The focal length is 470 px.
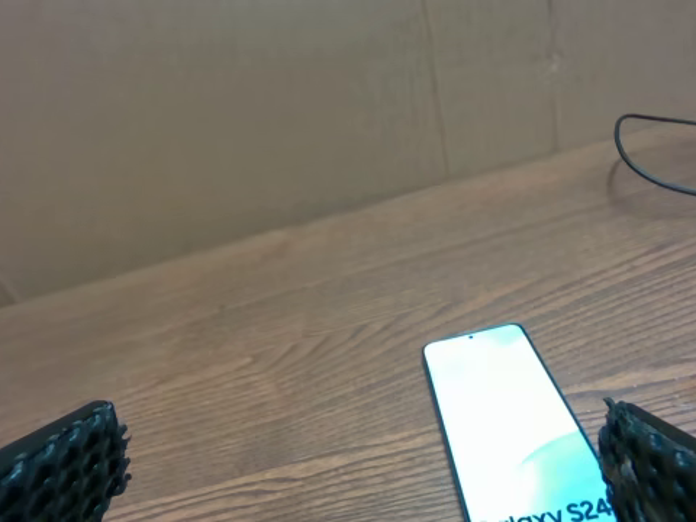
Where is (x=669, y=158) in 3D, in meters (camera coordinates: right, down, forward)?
(0.360, -0.115, 0.523)

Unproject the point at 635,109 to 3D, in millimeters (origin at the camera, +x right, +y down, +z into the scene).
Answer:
(372, -196, 604)

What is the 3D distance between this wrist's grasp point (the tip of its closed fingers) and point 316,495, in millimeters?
209

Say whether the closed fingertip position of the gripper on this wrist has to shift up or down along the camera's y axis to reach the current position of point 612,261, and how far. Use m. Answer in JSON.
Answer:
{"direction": "up", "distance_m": 0.033}

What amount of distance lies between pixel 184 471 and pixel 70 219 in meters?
0.461

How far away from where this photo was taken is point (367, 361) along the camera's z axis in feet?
1.194

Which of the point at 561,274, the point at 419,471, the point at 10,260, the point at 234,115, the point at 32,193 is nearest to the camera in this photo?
the point at 419,471

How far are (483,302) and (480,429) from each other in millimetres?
137

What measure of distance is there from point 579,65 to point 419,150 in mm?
216

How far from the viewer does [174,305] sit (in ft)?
1.713

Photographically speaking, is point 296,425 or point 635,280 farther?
point 635,280

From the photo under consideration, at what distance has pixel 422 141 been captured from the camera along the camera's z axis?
605 mm

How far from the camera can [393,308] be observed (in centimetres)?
41.5

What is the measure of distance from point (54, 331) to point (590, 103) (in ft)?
2.326

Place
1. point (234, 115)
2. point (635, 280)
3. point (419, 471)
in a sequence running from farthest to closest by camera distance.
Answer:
point (234, 115)
point (635, 280)
point (419, 471)

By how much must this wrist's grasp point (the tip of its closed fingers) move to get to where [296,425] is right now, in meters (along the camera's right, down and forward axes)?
(-0.035, 0.080, 0.231)

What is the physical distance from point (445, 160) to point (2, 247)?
623mm

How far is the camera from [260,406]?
35.0 cm

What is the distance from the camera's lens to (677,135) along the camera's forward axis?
56.7 cm

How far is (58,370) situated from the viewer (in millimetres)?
468

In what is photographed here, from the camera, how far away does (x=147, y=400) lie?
15.39 inches

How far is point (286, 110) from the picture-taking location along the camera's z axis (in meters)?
0.579

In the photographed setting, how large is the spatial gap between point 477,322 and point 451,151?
0.309 metres

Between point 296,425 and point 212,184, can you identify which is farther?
point 212,184

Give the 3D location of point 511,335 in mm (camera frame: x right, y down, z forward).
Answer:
(116, 53, 336)

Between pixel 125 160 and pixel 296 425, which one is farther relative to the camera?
pixel 125 160

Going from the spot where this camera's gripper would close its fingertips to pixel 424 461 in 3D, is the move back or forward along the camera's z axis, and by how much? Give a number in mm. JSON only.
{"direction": "forward", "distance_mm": 182}
